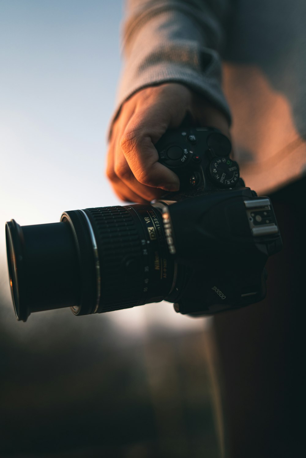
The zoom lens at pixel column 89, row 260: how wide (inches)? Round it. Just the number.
2
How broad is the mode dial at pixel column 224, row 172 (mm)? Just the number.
21
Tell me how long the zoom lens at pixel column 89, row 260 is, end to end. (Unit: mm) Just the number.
92
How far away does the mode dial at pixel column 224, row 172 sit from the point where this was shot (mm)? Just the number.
242
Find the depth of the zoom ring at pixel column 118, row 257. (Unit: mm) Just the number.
224
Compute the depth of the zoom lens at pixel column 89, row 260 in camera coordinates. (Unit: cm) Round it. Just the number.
22
